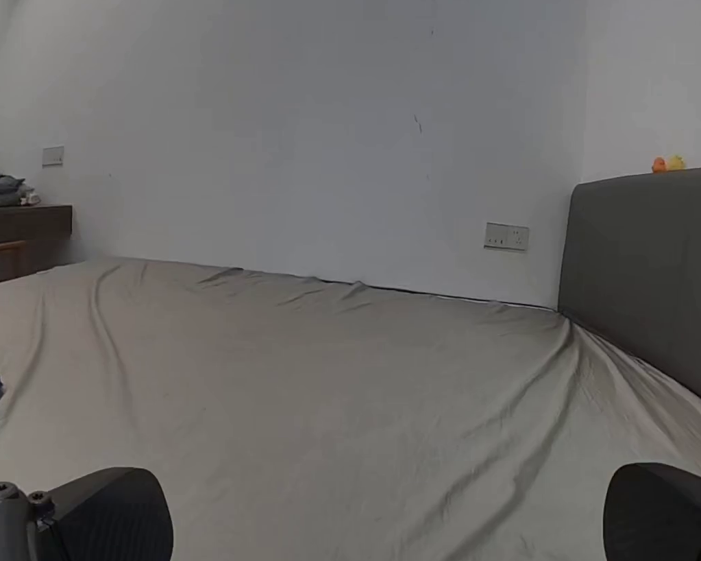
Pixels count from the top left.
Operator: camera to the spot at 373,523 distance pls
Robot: I'd estimate 0.343 m.
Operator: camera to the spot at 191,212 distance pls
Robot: I'd estimate 1.561 m.
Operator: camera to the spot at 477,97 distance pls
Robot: I'd estimate 1.356 m.
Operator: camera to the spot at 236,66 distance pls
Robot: I'd estimate 1.432 m.
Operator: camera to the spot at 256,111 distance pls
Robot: I'd estimate 1.459 m.
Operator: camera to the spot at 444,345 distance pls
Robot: I'd estimate 0.897 m.
